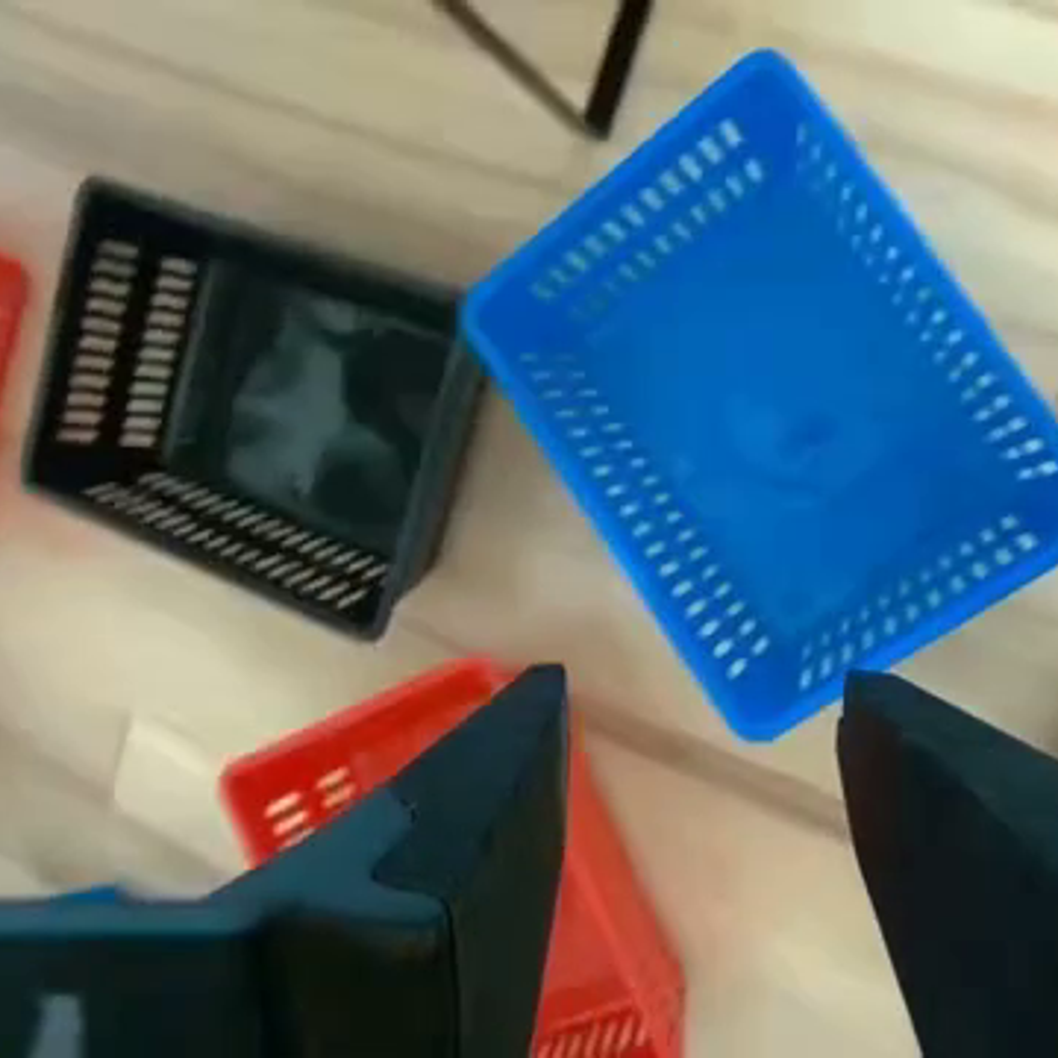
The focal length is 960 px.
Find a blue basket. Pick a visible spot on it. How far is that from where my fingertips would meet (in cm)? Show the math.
Where the fingertips would meet: at (722, 701), depth ~ 10.9 cm
Blue basket: at (780, 427), depth ~ 31.4 cm
Ahead = object depth - fingertip depth = 31.4 - 10.9 = 20.5 cm
Right of the fingertips ~ 3.9 cm
Down from the fingertips ~ -5.5 cm
Straight-line distance = sqrt(ahead**2 + right**2 + down**2) = sqrt(20.5**2 + 3.9**2 + (-5.5)**2) = 21.6 cm
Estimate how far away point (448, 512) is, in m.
0.35
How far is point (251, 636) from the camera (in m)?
0.38
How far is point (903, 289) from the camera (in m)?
0.28
